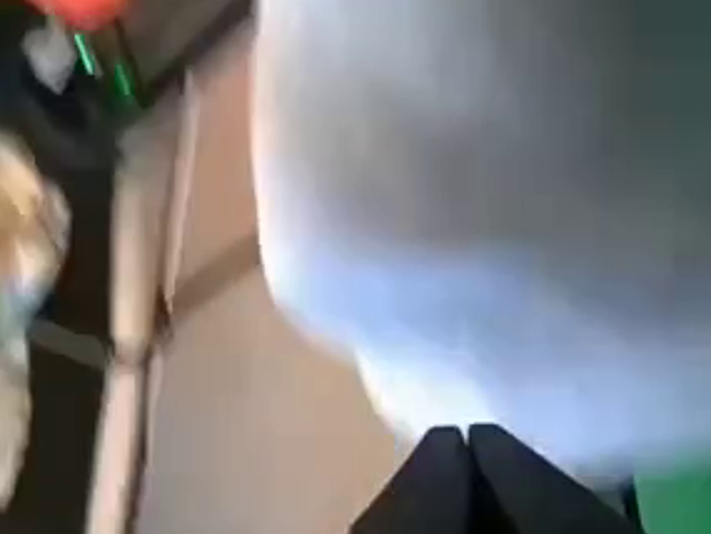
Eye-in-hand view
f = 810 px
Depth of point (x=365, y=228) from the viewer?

It's 135mm away.

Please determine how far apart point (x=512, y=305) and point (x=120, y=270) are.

roughly 2467mm

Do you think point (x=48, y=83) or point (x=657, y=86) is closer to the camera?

That's point (x=657, y=86).

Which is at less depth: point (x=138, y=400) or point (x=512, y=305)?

Point (x=512, y=305) is closer.

